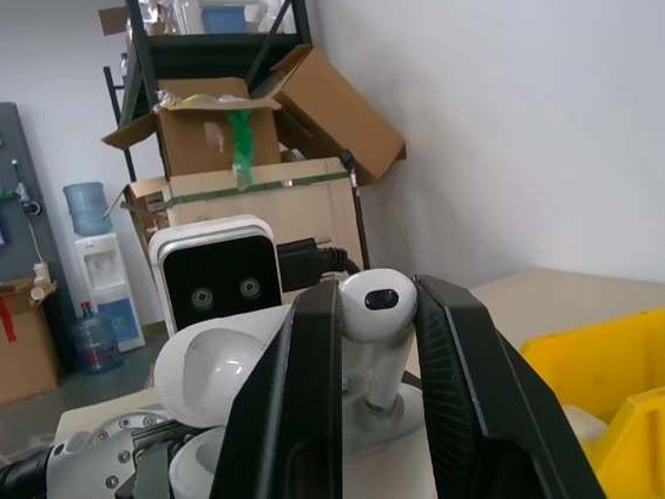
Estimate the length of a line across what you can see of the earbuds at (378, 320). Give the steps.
True span: about 3.1 cm
Edge pixels: (378, 269), (378, 411)
Apparent span = 411 - 269 = 142 px
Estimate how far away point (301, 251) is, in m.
0.195
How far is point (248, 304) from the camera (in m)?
0.181
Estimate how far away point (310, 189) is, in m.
1.030
